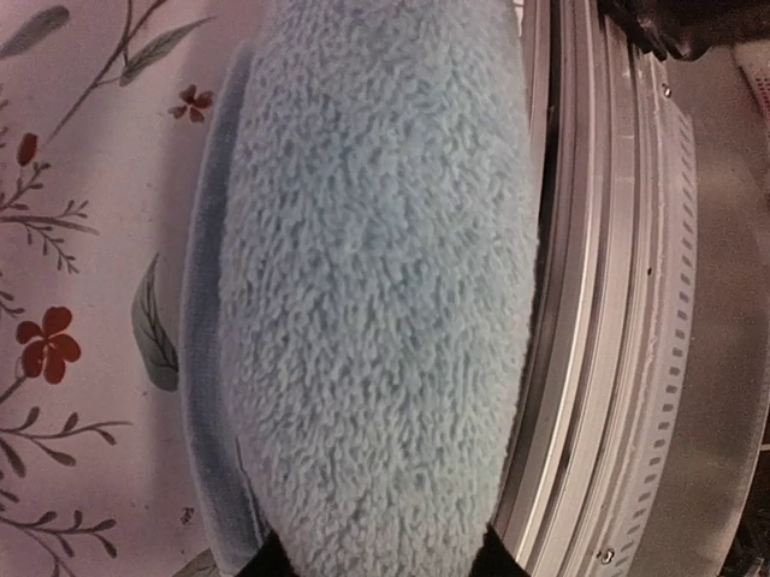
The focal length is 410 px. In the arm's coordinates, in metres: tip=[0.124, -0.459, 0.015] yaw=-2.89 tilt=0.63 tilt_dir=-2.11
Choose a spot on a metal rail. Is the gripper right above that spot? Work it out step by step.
Metal rail: at (578, 302)
Where the gripper would land: (355, 464)
Gap right in the picture ≈ 0.097 m
Gap up in the picture ≈ 0.043 m
Picture right, in the arm's axes = (cos(yaw), sin(yaw)) = (cos(-2.89), sin(-2.89)) = (-0.969, -0.249)
Picture up, in the arm's axes = (-sin(yaw), cos(yaw)) = (0.249, -0.969)
Move = gap right · picture right + gap up · picture up = 0.097 · (-0.969, -0.249) + 0.043 · (0.249, -0.969) = (-0.083, -0.066) m
Target = tip + move = (0.124, -0.459) + (-0.083, -0.066) = (0.041, -0.525) m
Length of the move = √((-0.083)² + (-0.066)²) = 0.106 m
Lined up (within 0.02 m)? 0.106 ≥ 0.02, so no
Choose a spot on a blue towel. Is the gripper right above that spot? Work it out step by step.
Blue towel: at (374, 302)
Where the gripper would land: (355, 464)
Gap right in the picture ≈ -0.020 m, after correcting for the viewing angle (in raw pixels, the point is right of the landing spot)
Gap up in the picture ≈ 0.050 m
Picture right, in the arm's axes = (cos(yaw), sin(yaw)) = (cos(-2.89), sin(-2.89)) = (-0.969, -0.249)
Picture up, in the arm's axes = (-sin(yaw), cos(yaw)) = (0.249, -0.969)
Move = gap right · picture right + gap up · picture up = -0.020 · (-0.969, -0.249) + 0.050 · (0.249, -0.969) = (0.032, -0.043) m
Target = tip + move = (0.124, -0.459) + (0.032, -0.043) = (0.156, -0.502) m
Length of the move = √(0.032² + (-0.043)²) = 0.054 m
Lined up (within 0.02 m)? 0.054 ≥ 0.02, so no
